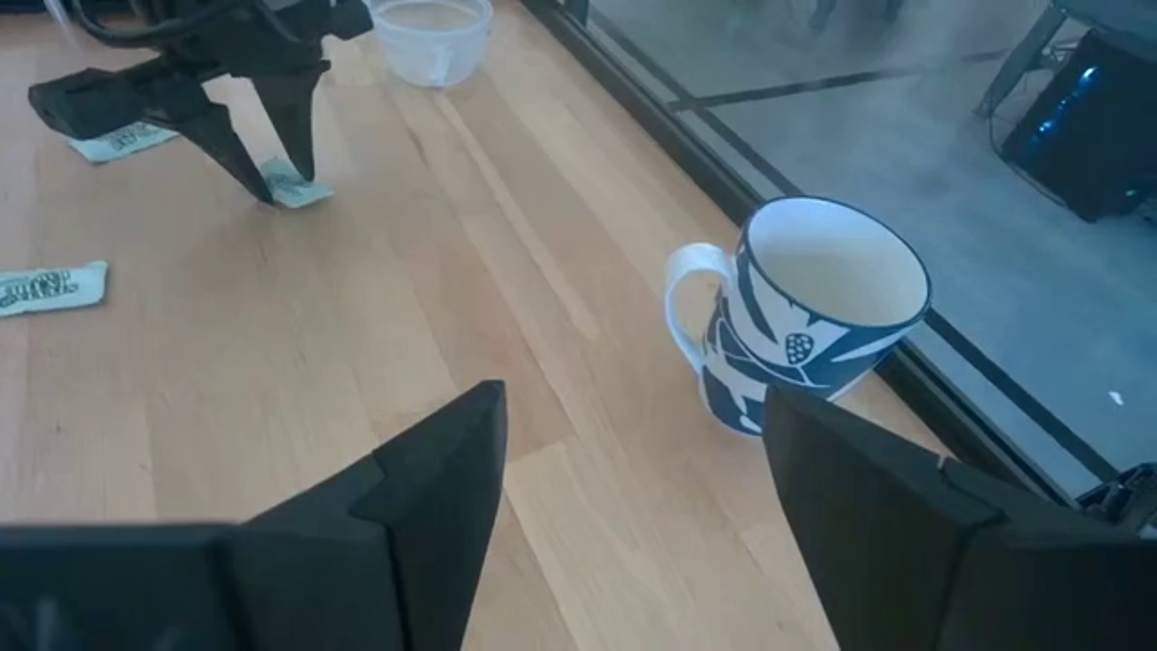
Query: Which of the green packet seen at (38, 290) or the blue-and-white mug seen at (825, 288) could be slid right, as the camera sees it, without getting any closer to the other?
Result: the blue-and-white mug
Query: Which side of the image has the green packet seen at (38, 290) in it, left or right?
Result: left
